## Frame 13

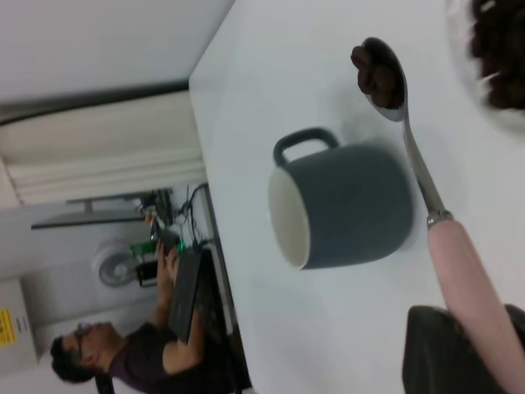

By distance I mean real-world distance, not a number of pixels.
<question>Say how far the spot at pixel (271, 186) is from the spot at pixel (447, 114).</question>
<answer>~5.4 inches</answer>
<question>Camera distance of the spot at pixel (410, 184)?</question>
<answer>15.1 inches from the camera.</answer>
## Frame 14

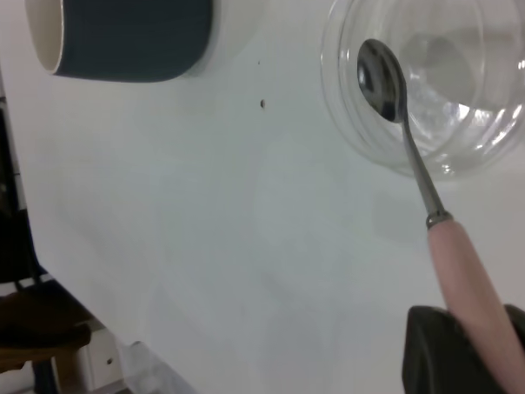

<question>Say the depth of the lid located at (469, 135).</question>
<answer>That's 7.8 inches.</answer>
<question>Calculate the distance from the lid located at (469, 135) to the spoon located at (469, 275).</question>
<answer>Looks like 3.7 inches.</answer>
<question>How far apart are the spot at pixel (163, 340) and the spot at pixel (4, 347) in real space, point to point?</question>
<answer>62.1 inches</answer>
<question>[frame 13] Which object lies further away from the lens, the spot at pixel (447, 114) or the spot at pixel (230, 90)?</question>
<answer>My answer is the spot at pixel (230, 90).</answer>
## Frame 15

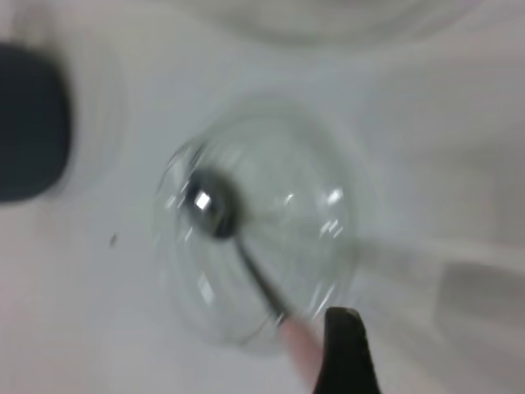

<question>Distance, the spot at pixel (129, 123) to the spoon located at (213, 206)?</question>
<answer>The distance is about 3.0 inches.</answer>
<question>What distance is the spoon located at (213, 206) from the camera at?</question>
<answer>8.7 inches, roughly.</answer>
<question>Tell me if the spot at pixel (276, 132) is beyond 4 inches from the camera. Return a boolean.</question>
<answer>true</answer>
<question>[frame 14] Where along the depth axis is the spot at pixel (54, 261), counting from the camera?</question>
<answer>Roughly 30.6 inches.</answer>
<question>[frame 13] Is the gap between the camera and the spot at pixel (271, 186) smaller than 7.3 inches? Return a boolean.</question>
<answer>false</answer>
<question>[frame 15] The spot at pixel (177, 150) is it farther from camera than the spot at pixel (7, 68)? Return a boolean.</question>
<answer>false</answer>
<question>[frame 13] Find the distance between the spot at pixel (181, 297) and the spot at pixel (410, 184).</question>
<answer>Looks like 47.7 inches.</answer>
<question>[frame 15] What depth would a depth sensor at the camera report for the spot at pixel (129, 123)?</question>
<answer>It's about 10.5 inches away.</answer>
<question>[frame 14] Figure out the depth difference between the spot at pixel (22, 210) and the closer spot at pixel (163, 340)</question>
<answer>Roughly 30.8 inches farther from the camera.</answer>
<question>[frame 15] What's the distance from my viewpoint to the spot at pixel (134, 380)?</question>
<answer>About 11.0 inches.</answer>
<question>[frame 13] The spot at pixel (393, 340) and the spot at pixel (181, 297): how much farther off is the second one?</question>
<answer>It's 41.5 inches deeper.</answer>
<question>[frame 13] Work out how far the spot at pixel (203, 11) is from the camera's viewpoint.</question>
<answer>Somewhere near 26.8 inches.</answer>
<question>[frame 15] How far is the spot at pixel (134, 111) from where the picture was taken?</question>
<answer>10.3 inches.</answer>
